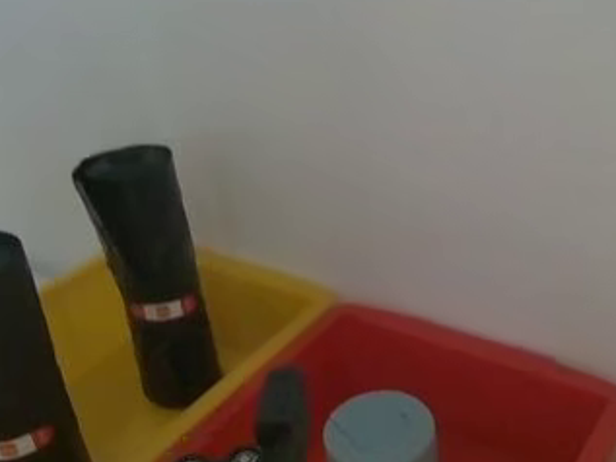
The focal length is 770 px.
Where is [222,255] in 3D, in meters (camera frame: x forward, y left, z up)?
(0.506, 0.053, -0.015)

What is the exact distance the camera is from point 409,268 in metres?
0.417

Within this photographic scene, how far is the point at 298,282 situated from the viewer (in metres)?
0.469

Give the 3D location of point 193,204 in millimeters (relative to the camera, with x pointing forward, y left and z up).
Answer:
(501, 71, 17)

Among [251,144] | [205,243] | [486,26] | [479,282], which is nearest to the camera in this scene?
[486,26]

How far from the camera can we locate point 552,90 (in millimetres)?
321

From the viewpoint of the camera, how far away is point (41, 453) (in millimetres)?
377

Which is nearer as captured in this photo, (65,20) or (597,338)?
(597,338)

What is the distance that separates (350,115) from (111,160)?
0.421 ft

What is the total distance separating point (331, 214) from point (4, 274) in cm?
16.9

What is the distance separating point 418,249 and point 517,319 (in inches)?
2.54

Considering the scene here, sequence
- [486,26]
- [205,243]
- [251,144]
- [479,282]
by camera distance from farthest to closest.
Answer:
[205,243] > [251,144] > [479,282] > [486,26]

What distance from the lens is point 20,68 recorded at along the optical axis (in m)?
0.538

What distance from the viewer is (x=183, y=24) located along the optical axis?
1.425ft

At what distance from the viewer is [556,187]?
0.342m

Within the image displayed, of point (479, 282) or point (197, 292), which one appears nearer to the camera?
point (479, 282)

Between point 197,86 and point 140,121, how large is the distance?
6.0 centimetres

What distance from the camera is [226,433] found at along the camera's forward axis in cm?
37.2

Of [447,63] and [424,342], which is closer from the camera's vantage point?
[447,63]

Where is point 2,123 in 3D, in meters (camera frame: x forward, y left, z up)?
(0.579, 0.213, 0.077)

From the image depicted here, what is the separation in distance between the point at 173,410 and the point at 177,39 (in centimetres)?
21.5

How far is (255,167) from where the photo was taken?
0.454 meters

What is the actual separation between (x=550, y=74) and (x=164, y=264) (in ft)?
0.741
